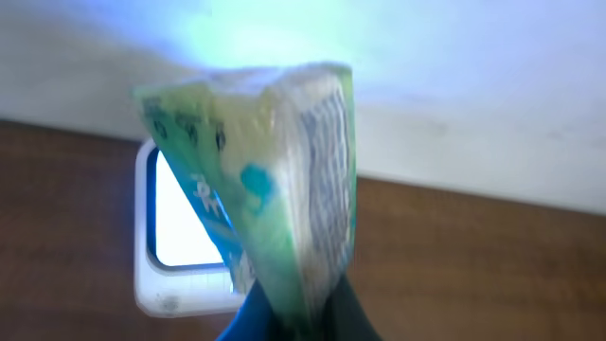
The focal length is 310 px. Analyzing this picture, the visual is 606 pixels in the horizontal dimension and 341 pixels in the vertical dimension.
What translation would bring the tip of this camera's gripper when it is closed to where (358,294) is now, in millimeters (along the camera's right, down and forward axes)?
(52, 76, 178)

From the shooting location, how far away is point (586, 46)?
177mm

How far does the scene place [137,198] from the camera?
0.640 ft

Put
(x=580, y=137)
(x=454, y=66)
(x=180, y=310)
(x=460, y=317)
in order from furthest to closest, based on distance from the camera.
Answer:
1. (x=460, y=317)
2. (x=580, y=137)
3. (x=180, y=310)
4. (x=454, y=66)

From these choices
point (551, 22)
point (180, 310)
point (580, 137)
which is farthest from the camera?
point (580, 137)

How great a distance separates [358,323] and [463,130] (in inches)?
9.36

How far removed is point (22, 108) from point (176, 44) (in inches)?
7.27

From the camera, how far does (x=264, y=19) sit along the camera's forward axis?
17.7cm

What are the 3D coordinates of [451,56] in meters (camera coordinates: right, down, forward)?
(0.094, -0.070, 0.190)

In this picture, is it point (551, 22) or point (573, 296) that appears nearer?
point (551, 22)

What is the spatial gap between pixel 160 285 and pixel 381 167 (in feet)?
0.736

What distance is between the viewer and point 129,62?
214mm

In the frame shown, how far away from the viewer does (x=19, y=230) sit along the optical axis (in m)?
0.245

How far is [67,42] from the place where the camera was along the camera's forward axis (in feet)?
0.664

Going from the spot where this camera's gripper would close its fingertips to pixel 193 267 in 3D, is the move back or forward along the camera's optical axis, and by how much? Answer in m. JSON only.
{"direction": "forward", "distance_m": 0.100}

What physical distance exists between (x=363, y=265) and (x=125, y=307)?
7.88 inches

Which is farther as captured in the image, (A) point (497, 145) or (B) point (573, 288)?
(B) point (573, 288)

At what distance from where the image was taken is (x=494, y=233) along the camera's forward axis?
0.326 m

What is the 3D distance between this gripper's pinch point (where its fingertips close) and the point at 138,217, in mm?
143

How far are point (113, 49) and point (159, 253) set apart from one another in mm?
139

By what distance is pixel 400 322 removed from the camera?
268 millimetres

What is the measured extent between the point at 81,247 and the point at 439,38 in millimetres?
303

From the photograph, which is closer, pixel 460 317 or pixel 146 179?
pixel 146 179

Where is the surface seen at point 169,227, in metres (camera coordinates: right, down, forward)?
(-0.085, 0.038, 0.199)

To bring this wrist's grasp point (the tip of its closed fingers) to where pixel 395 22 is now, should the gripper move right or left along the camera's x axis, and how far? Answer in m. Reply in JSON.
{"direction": "right", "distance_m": 0.054}

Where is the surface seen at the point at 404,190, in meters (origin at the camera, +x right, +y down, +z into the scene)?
(0.112, 0.023, 0.328)

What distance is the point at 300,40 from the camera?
18.8cm
